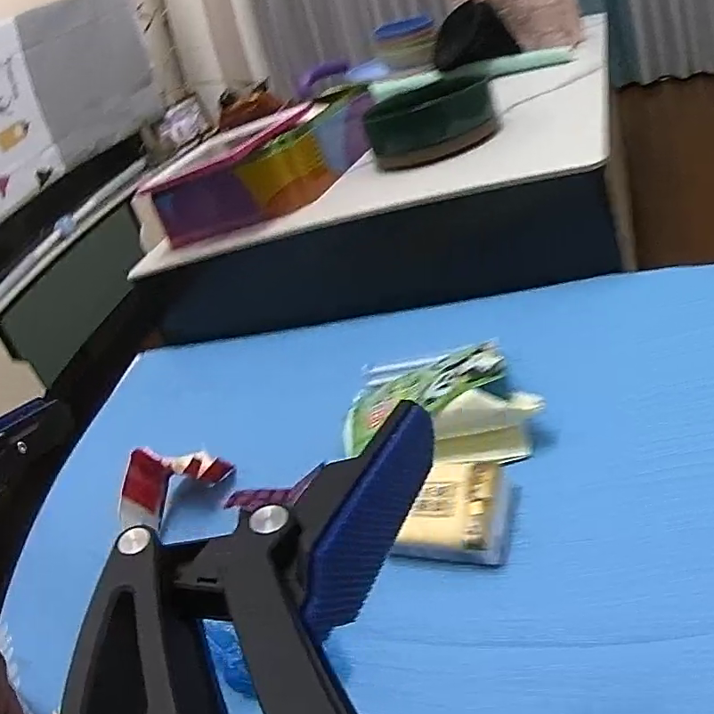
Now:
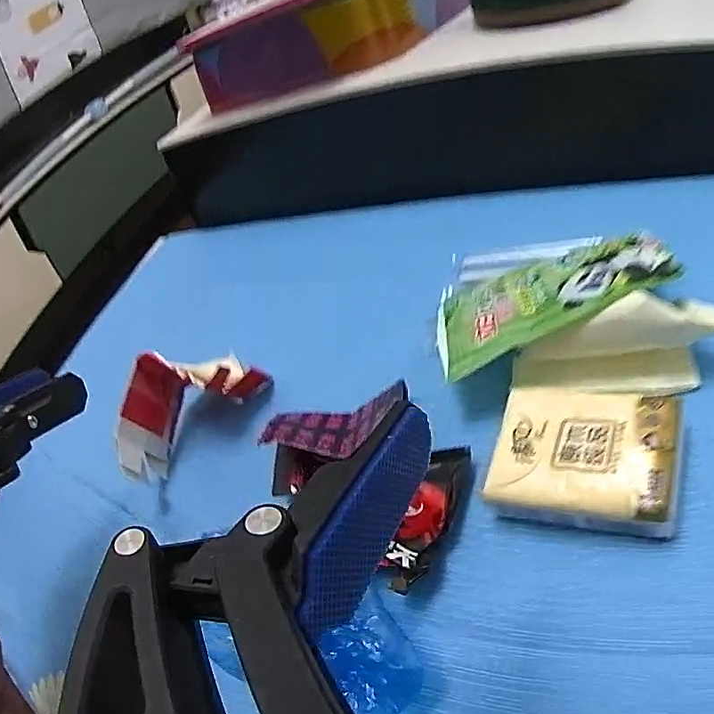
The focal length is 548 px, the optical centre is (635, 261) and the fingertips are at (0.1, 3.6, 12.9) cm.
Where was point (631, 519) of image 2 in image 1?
[463, 549]
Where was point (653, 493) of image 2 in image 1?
[476, 530]
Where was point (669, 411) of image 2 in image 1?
[491, 473]
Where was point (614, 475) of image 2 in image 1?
[451, 518]
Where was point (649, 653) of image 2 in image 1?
[487, 645]
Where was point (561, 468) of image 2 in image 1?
[418, 515]
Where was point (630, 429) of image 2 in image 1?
[463, 487]
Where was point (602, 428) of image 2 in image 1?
[445, 487]
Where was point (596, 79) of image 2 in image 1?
[462, 214]
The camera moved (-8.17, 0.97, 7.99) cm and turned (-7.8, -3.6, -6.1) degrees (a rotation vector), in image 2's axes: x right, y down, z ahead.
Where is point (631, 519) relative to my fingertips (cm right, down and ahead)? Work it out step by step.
In image 1: (463, 549)
Lens distortion: too large to triangulate
Depth by eye ≈ 17.9 cm
Right of the camera ≈ -0.1 cm
Down from the camera ≈ 9.1 cm
From the fingertips = (right, down, depth) − fingertips = (-0.1, 9.1, 17.9) − (0.1, 3.6, 12.9) = (-0.2, 5.5, 5.0) cm
Between the fingers? no
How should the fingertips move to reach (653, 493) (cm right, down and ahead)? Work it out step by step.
In image 1: (476, 530)
Lens distortion: too large to triangulate
Depth by eye ≈ 18.0 cm
Right of the camera ≈ 0.6 cm
Down from the camera ≈ 8.1 cm
From the fingertips = (right, down, depth) − fingertips = (0.6, 8.1, 18.0) − (0.1, 3.6, 12.9) = (0.5, 4.5, 5.1) cm
Between the fingers? no
